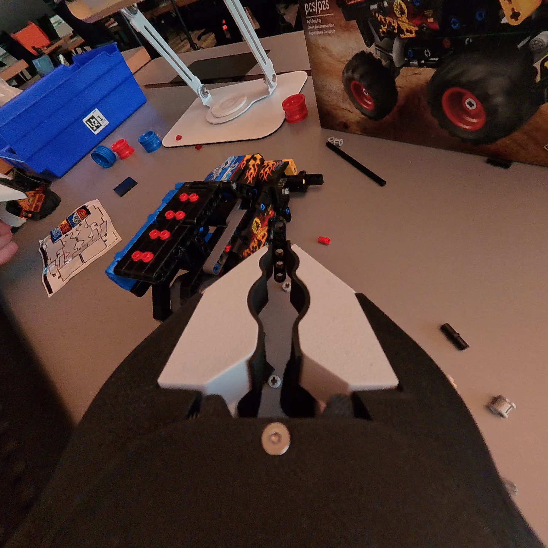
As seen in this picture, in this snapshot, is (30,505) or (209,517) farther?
(30,505)

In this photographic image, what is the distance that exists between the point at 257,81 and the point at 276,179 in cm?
34.1

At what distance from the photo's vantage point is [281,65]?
0.424 m

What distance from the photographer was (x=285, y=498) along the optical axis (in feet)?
0.140

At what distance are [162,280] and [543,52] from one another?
0.820ft

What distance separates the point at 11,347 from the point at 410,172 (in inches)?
16.28

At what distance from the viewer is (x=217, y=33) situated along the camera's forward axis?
2.248 metres

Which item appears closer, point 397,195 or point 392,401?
point 392,401

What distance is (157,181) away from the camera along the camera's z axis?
14.09 inches

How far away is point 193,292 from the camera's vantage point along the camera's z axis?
0.148 m

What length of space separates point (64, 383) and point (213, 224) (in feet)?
0.671

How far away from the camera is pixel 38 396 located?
8.11 inches

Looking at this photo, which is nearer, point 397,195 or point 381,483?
point 381,483

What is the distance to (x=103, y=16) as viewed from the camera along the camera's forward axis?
0.304m

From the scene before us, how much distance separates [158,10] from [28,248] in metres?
2.531

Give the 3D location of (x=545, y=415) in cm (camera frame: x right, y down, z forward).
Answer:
(13.0, 6.7, 11.6)

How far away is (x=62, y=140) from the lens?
0.472m

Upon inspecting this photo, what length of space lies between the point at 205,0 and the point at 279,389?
8.862 feet

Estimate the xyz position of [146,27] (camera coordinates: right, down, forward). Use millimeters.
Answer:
(-171, -333, 325)

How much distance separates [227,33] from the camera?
2182mm

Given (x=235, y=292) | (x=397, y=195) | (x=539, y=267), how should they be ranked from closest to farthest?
(x=235, y=292) < (x=539, y=267) < (x=397, y=195)

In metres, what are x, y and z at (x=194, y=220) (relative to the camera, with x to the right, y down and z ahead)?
(-0.045, -0.031, 0.138)

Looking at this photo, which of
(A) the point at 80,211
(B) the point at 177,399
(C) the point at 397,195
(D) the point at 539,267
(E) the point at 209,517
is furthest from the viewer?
(A) the point at 80,211
